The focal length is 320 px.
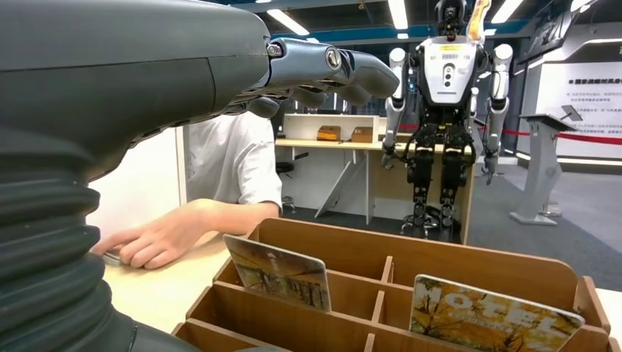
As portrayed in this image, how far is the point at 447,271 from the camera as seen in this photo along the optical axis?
0.627 feet

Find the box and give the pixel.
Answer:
[440,259]

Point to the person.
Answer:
[246, 174]

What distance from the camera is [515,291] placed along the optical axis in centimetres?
18.0

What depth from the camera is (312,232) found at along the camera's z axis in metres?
0.222

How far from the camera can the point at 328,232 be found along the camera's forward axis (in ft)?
0.716

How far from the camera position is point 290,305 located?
0.566ft
